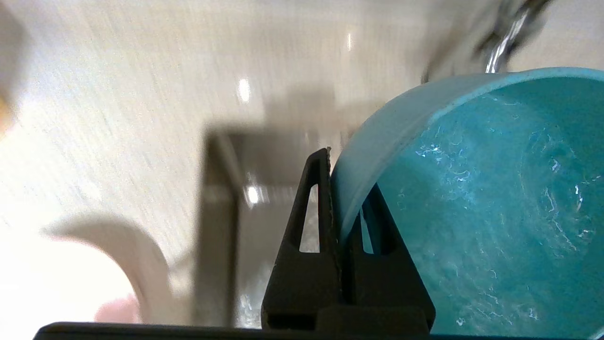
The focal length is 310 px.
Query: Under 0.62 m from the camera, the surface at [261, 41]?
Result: Yes.
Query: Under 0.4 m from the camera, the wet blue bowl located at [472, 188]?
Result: Yes.
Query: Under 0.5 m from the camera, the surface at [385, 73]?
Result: Yes.
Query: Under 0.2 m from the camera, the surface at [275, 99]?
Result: No.
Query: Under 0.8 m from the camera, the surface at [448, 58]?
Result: Yes.
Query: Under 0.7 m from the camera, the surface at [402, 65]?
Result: Yes.
